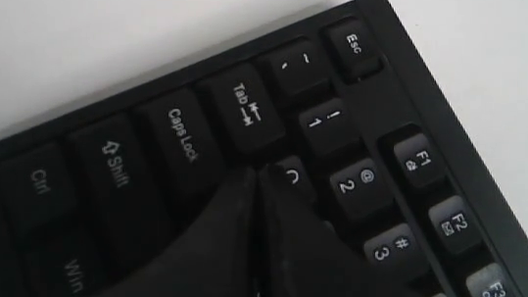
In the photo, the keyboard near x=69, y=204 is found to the left of the gripper.
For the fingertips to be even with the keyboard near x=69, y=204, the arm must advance 0.5 cm.
